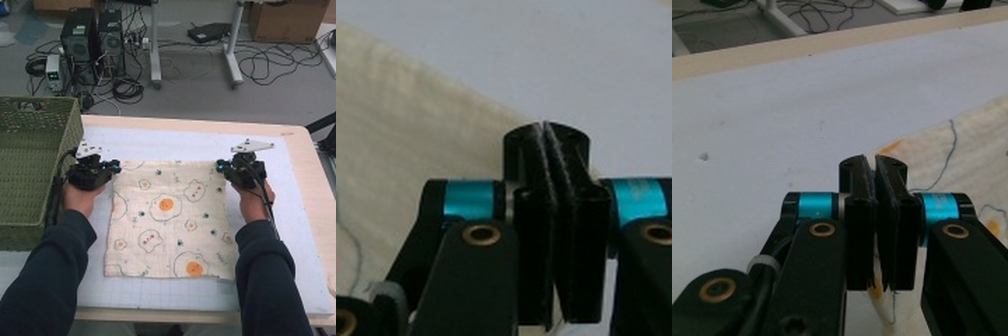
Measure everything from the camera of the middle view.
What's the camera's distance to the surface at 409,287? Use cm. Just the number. 7.2
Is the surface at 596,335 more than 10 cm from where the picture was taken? yes
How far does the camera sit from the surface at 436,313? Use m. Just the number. 0.055
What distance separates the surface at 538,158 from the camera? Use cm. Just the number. 9.5
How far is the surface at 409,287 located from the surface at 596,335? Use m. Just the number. 0.092
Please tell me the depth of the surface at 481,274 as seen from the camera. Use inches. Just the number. 2.5
